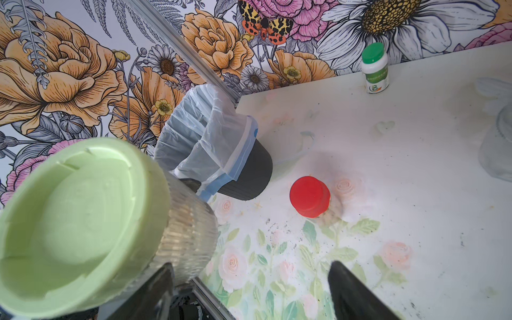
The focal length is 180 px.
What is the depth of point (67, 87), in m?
0.496
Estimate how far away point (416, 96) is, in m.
0.398
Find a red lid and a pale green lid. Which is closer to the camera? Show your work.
Red lid: at (310, 195), depth ≈ 32.5 cm
Pale green lid: at (84, 217), depth ≈ 9.2 cm
Compare the depths: 9.2 < 32.5
Closer: pale green lid
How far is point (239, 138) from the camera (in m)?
0.386
